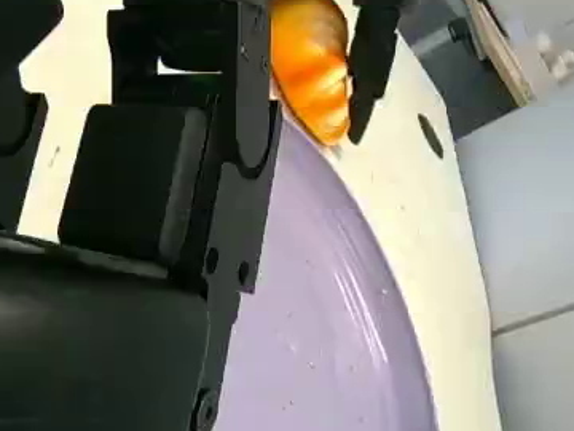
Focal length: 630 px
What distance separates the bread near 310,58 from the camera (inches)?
~15.7 in.

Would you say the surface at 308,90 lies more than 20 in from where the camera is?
Nope.

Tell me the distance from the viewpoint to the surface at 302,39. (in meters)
~0.397 m.

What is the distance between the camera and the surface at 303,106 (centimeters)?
~41.1 cm.

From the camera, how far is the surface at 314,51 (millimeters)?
~400 mm.

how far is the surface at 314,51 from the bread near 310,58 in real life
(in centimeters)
~0.5 cm.

